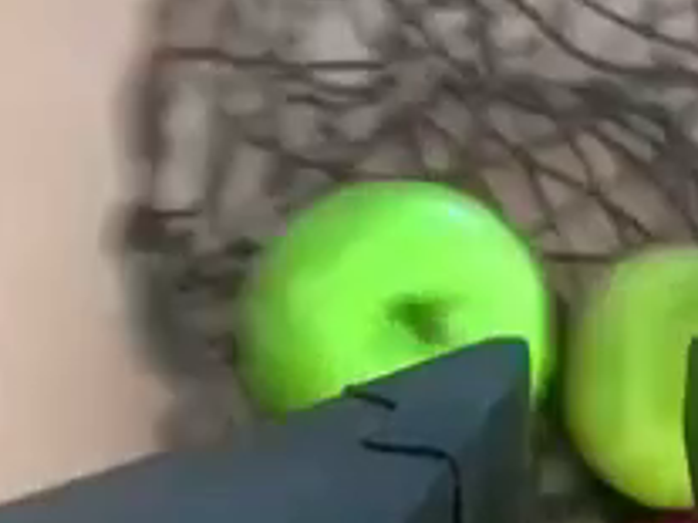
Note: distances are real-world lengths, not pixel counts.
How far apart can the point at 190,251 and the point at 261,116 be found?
0.054m

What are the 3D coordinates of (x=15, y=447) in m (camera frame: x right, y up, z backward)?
(-0.088, -0.049, -0.313)

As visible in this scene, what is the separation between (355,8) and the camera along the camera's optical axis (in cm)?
38.9

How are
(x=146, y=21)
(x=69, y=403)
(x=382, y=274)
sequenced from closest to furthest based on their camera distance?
(x=382, y=274), (x=69, y=403), (x=146, y=21)

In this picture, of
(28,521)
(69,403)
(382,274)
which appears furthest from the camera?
(69,403)

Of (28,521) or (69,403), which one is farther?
(69,403)

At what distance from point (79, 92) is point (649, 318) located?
0.192 m

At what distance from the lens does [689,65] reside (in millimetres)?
424

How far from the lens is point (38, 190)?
0.343 m

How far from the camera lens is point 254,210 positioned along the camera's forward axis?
0.358 m

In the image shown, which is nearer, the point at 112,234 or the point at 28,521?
the point at 28,521

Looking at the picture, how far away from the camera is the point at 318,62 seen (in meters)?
0.381

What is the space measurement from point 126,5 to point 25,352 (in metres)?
0.124

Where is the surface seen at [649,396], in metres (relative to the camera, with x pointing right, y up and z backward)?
(0.084, -0.038, -0.298)

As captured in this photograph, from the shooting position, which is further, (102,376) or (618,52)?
(618,52)

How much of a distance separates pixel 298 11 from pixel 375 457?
1.104ft

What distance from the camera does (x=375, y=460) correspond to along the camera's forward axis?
0.214 feet

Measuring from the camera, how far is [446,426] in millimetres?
71

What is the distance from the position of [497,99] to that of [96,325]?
160 millimetres

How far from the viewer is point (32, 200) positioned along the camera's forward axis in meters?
0.341

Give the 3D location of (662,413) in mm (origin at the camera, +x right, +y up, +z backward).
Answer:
(87, -42, -296)

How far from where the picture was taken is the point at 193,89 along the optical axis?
36.9 cm

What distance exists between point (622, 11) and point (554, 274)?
12.4 cm
